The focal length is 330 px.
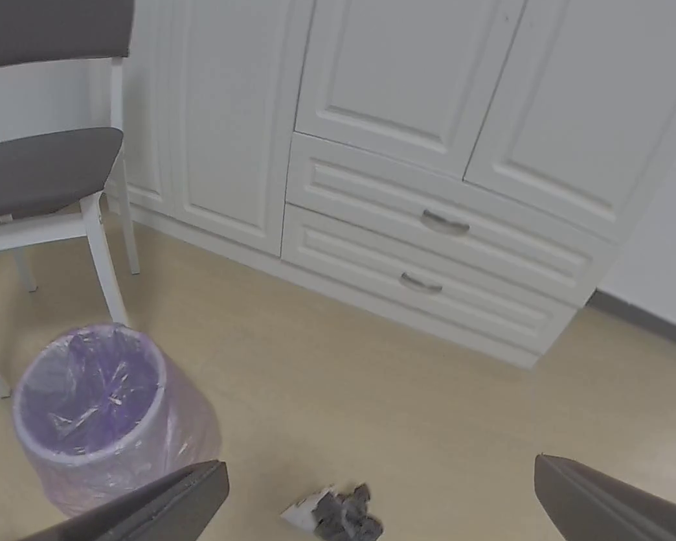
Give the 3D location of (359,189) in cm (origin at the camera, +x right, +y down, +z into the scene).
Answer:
(4.7, -18.7, 77.1)

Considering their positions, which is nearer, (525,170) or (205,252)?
(525,170)

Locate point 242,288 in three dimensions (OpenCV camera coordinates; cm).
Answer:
(-27.8, 5.0, 96.9)

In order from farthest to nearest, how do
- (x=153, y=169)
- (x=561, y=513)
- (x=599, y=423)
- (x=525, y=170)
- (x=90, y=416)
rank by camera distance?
1. (x=153, y=169)
2. (x=599, y=423)
3. (x=525, y=170)
4. (x=90, y=416)
5. (x=561, y=513)

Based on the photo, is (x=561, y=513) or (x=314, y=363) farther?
(x=314, y=363)

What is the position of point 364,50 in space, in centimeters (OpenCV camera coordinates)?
(4.5, -44.9, 62.1)

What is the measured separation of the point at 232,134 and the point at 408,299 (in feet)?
2.07

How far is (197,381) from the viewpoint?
0.69 m

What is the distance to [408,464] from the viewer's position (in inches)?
23.69

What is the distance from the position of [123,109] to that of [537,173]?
1.15 metres

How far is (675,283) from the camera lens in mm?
994

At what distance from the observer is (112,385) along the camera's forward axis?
46.0 cm

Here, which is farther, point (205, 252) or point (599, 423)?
point (205, 252)

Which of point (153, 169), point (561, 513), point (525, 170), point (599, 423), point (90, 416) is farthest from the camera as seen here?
point (153, 169)

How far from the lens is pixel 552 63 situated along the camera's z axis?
1.636ft

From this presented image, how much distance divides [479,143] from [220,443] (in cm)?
78.6

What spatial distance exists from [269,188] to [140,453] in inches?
26.66

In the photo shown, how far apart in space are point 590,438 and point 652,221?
872 millimetres

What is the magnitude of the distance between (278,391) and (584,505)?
2.330 ft

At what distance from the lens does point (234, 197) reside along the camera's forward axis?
926 mm

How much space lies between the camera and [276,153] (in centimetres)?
80.8

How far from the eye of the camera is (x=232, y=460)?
56.5cm

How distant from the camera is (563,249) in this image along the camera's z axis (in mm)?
650
